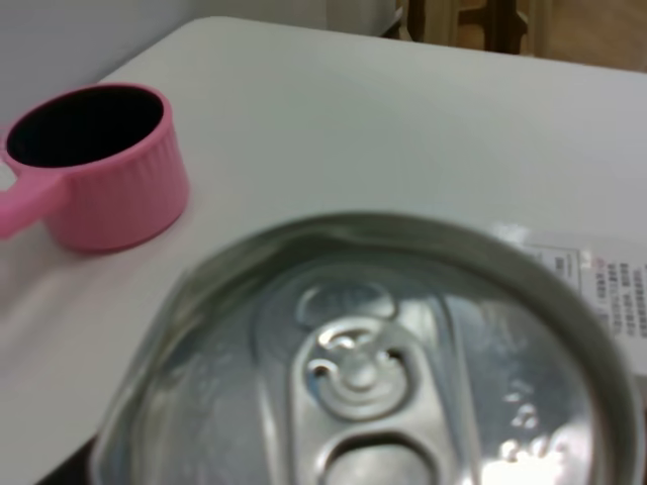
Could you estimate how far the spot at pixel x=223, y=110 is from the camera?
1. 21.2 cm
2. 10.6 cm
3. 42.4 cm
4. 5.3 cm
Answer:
3.
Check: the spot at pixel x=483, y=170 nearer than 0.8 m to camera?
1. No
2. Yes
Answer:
2.
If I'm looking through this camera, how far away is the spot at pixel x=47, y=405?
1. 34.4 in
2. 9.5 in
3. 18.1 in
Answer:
2.
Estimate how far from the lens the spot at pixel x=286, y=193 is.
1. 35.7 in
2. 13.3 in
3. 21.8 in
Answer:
2.
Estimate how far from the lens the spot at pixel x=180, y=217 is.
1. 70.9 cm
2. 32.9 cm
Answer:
2.
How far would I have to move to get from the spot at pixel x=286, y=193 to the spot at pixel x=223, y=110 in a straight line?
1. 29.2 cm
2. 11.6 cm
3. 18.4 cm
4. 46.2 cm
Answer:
2.
